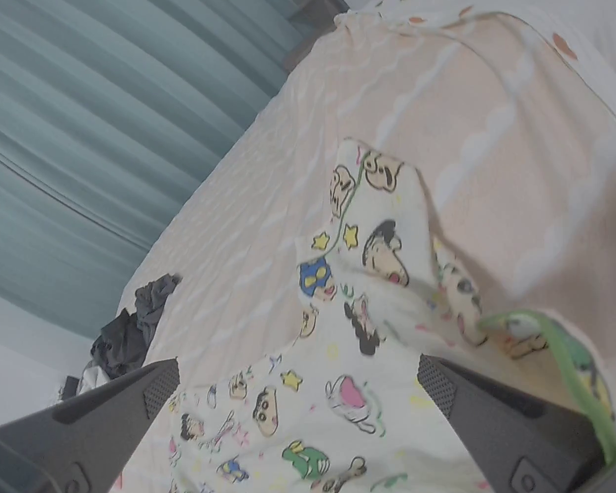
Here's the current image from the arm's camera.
Query: How do point (405, 19) and point (214, 53) compare, which is closer to the camera?
Result: Point (405, 19)
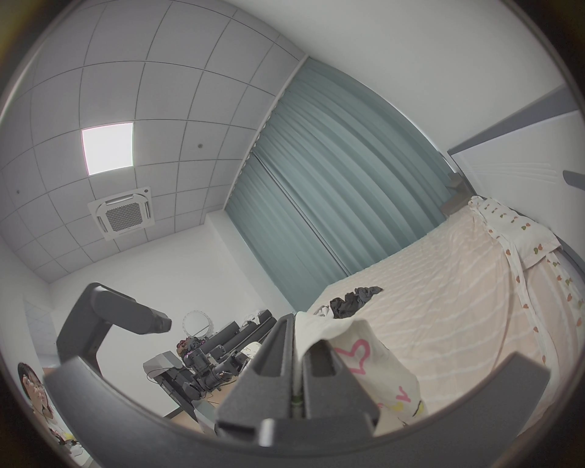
Query: How do point (163, 232) and point (302, 149) compare, which is closer to the camera?
Result: Point (302, 149)
